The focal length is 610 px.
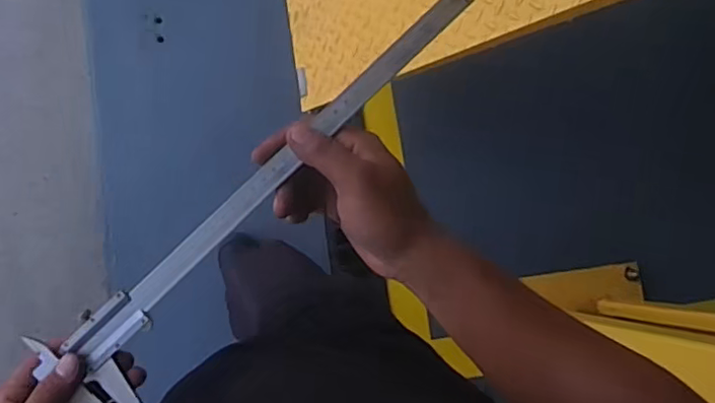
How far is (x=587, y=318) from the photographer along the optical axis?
106.9 cm

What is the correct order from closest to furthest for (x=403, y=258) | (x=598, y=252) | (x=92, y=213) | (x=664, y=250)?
(x=403, y=258), (x=664, y=250), (x=598, y=252), (x=92, y=213)

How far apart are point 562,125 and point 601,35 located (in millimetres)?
176

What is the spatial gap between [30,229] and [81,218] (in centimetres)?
14.7

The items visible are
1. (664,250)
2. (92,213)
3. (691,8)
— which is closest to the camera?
(691,8)

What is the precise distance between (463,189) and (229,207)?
3.212 feet

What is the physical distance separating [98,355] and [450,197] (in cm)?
103.4

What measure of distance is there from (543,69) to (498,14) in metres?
0.244

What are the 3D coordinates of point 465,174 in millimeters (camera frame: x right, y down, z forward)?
(234, -60, 1345)

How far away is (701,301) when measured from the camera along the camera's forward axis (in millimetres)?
963

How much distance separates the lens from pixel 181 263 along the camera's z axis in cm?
43.2

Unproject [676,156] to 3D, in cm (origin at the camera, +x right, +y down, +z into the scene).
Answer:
(48.9, -6.8, 96.0)

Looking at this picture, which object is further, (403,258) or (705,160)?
(705,160)

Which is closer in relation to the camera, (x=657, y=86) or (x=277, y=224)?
(x=657, y=86)

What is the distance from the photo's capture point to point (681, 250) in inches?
38.55

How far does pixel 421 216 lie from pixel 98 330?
24.5cm

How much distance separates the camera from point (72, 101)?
1.555 metres

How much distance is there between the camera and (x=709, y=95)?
0.895 meters

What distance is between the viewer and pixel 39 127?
1570 millimetres

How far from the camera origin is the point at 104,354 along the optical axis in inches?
16.67

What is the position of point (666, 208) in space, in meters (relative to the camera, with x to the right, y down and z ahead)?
(0.489, 0.011, 0.991)

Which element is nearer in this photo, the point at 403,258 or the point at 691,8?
the point at 403,258

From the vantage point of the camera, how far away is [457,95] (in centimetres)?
129.3
